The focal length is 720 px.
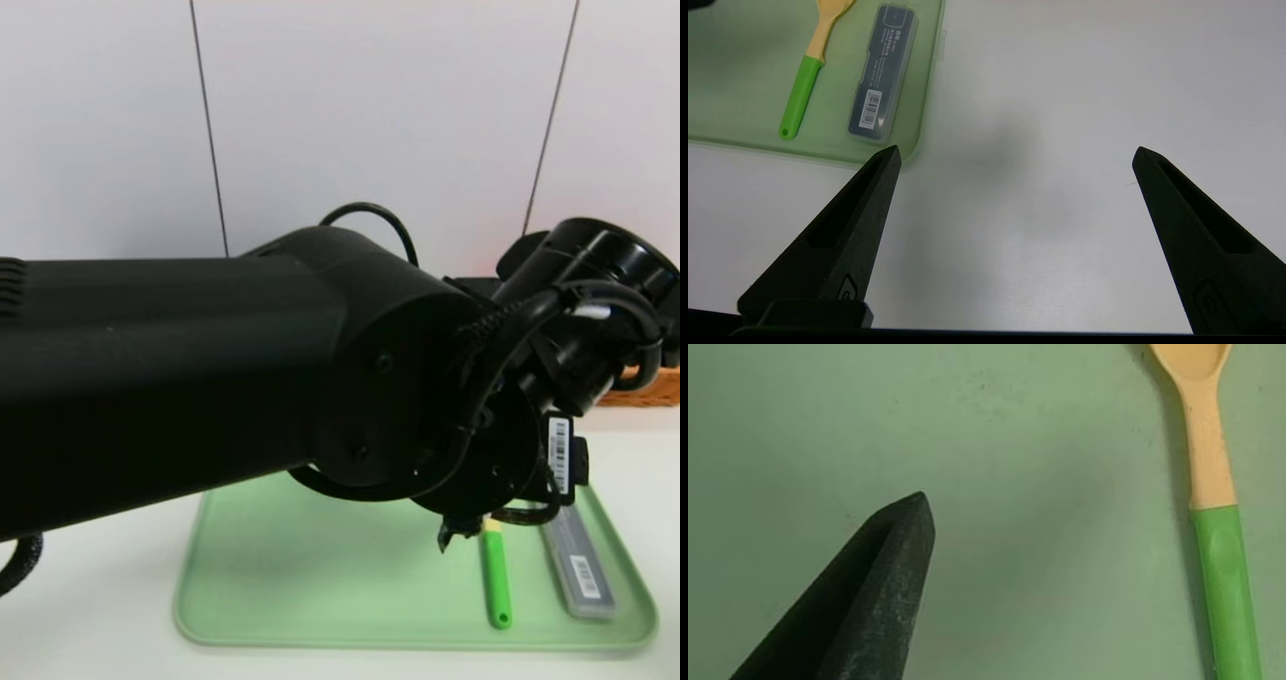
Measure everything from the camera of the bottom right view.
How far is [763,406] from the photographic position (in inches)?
9.57

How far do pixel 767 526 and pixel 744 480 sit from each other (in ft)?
0.051

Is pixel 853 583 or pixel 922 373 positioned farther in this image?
pixel 922 373

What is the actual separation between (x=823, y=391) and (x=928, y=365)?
0.033 m

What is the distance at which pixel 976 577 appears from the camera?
234 millimetres

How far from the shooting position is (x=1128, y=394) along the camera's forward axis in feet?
0.774

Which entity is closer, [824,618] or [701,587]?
[824,618]

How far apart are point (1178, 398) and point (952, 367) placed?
0.074m

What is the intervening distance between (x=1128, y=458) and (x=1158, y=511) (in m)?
0.020

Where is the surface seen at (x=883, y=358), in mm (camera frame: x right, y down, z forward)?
(-31, -48, 242)

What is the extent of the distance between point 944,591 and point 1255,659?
0.101m

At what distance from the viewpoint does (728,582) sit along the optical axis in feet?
0.785

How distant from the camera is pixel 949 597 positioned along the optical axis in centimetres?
23.5

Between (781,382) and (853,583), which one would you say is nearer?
(853,583)

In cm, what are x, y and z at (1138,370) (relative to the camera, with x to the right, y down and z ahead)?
(5.0, -4.7, 23.6)

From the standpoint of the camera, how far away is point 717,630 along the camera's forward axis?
9.38 inches

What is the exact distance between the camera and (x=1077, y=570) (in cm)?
23.2

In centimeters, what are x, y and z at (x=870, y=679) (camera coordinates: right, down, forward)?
(-1.4, 2.2, 9.8)

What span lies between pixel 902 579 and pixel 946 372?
13.9 centimetres

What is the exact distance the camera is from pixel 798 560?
0.782ft

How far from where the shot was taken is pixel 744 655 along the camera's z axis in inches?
9.35
